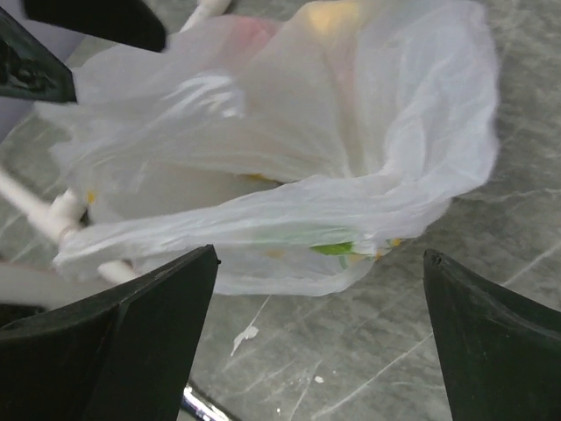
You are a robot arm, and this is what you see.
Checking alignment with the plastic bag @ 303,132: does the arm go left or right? Left
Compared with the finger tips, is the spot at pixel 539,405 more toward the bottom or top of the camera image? Bottom
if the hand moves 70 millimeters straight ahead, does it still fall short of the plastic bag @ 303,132 Yes
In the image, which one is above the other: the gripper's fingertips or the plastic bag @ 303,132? The plastic bag @ 303,132
